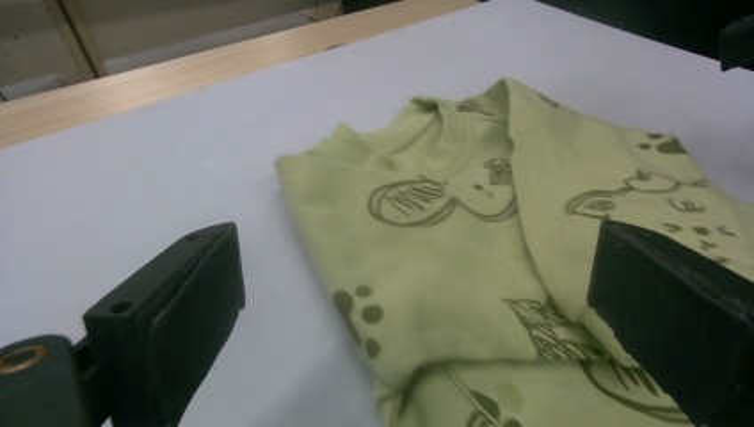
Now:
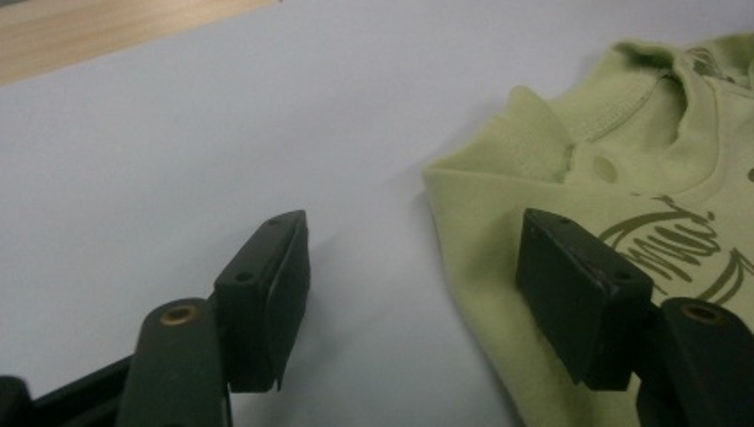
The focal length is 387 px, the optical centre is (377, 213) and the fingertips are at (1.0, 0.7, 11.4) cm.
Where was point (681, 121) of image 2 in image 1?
[440, 138]
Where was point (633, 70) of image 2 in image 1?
[424, 112]
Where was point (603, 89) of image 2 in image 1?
[403, 124]
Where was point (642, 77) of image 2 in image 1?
[427, 116]
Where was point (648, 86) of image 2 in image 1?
[428, 120]
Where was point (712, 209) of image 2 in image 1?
[448, 179]
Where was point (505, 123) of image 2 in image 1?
[329, 142]
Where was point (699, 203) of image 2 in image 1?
[443, 177]
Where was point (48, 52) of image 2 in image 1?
[29, 130]
